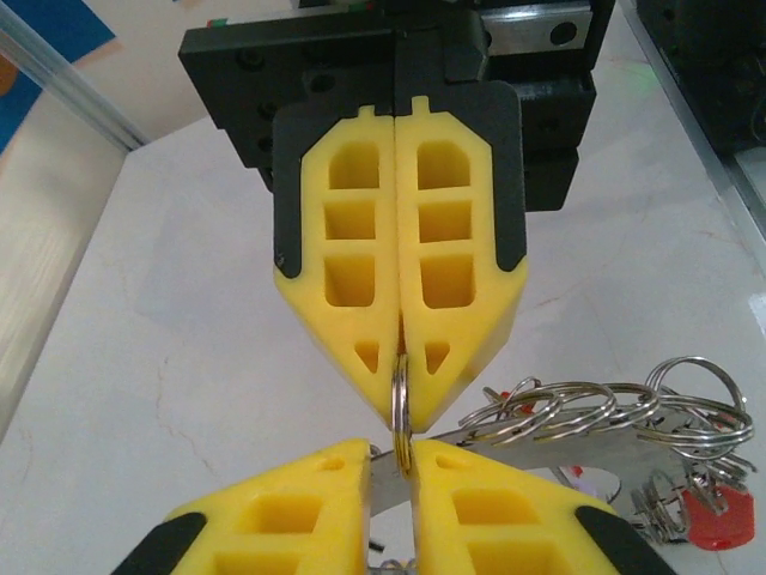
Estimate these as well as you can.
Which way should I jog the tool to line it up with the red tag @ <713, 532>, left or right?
right

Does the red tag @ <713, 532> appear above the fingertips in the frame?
no

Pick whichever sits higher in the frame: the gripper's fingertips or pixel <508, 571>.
the gripper's fingertips

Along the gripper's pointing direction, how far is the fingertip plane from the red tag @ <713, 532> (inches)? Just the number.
1.8

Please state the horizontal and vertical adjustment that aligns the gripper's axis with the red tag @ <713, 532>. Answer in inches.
right 4.7, down 3.2

